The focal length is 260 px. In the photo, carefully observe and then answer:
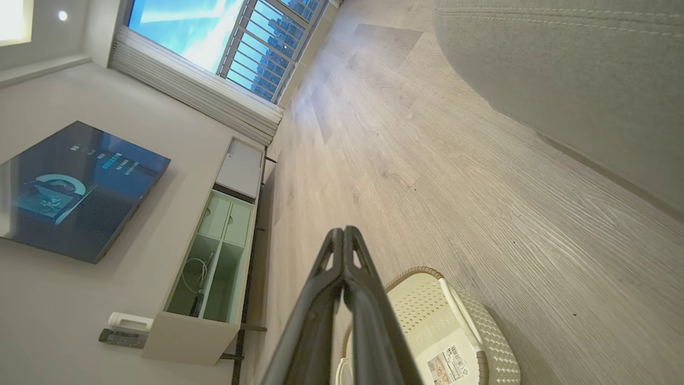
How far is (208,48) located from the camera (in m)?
3.428

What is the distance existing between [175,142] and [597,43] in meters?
3.181

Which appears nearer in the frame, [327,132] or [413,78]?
[413,78]

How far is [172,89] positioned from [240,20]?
1.235m

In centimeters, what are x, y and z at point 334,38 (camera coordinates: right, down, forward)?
(-7.1, -166.0, 284.5)

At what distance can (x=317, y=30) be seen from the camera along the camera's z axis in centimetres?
347.3

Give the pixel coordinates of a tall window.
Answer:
[214, 38]

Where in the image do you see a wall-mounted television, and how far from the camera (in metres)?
[74,187], 1.585 metres

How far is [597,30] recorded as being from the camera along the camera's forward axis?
0.166 metres

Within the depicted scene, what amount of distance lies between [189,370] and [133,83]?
3438 mm

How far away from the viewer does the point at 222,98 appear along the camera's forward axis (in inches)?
137.25

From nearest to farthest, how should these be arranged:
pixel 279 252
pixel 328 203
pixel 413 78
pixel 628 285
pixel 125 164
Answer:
pixel 628 285 < pixel 413 78 < pixel 328 203 < pixel 279 252 < pixel 125 164

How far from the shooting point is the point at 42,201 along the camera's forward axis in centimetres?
142.0

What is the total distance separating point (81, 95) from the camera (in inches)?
97.28

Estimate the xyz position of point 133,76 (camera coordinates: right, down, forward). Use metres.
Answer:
(-2.551, -1.431, 3.181)

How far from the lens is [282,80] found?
3.843 metres

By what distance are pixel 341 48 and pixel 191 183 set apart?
5.985 feet

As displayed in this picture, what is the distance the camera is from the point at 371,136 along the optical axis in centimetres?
121.2

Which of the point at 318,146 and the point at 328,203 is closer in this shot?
the point at 328,203
